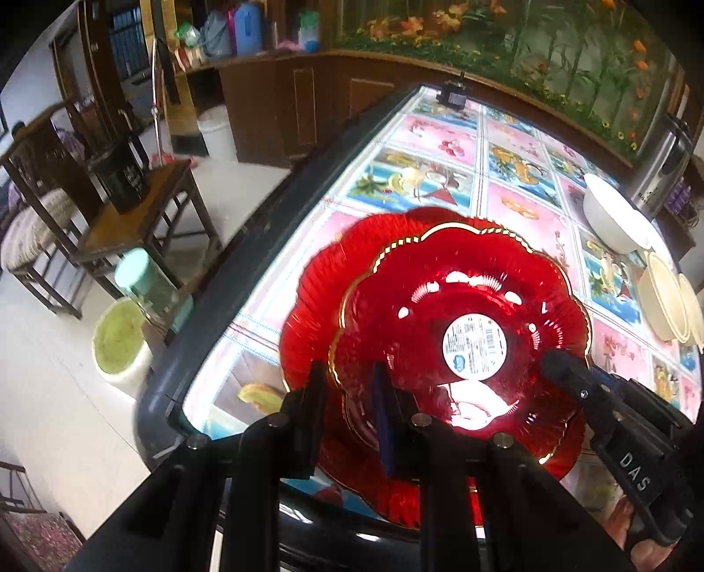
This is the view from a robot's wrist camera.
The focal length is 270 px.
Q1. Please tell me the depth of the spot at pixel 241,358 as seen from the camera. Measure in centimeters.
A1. 16.7 centimeters

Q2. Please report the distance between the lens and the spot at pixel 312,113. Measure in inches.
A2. 48.0 inches

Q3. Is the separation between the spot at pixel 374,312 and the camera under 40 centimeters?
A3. yep

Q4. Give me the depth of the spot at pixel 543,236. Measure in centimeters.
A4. 24.5 centimeters

